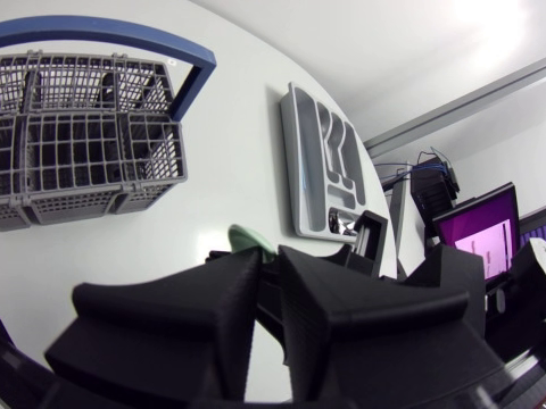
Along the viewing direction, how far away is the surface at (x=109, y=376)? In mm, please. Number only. 30
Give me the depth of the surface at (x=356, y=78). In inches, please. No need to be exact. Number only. 34
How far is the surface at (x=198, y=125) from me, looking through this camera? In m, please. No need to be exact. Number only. 0.41
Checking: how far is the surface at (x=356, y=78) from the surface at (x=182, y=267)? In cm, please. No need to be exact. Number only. 89
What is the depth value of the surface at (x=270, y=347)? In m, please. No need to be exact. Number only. 0.38
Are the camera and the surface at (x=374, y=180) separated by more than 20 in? Yes
